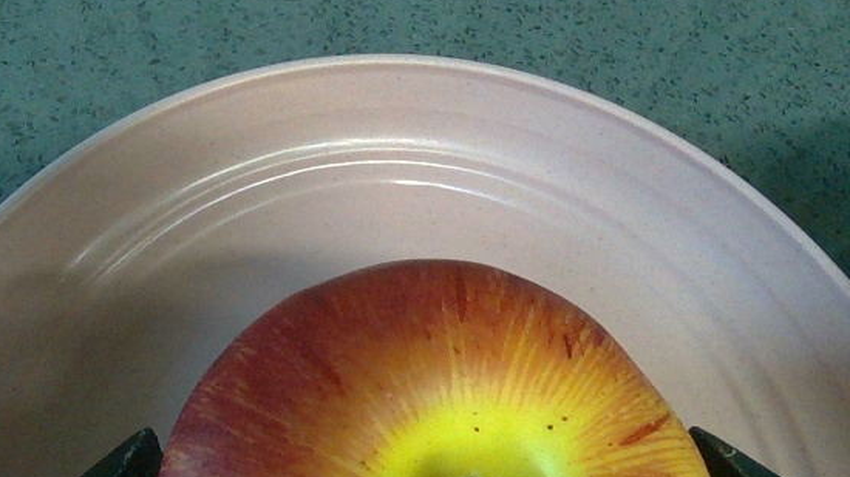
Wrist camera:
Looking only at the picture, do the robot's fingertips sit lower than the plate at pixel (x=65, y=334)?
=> Yes.
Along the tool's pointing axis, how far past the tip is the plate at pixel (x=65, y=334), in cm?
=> 3.0 centimeters.
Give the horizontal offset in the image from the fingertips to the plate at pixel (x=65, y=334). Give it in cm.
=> 6.9 centimeters left.
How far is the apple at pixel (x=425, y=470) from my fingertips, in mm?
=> 34 millimeters.
